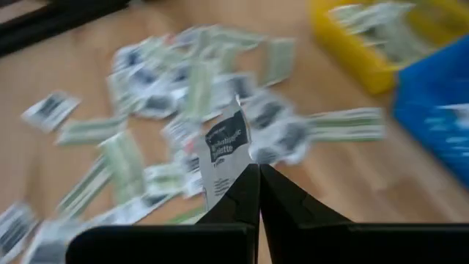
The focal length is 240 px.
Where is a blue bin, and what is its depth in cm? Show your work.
Location: (434, 80)
Edges: (393, 111), (453, 111)
Span in the image = 453 - 393 = 60 px
Actual span ≈ 5.9 cm
Distance = focal length * actual span / span in the image = 240 * 5.9 / 60 = 23.6 cm
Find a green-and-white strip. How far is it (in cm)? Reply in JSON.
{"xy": [75, 201], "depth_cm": 25.5}
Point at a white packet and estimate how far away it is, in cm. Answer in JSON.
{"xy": [47, 113], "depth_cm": 32.4}
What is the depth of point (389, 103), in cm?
25.6
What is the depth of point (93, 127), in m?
0.300
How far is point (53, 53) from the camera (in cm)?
39.7
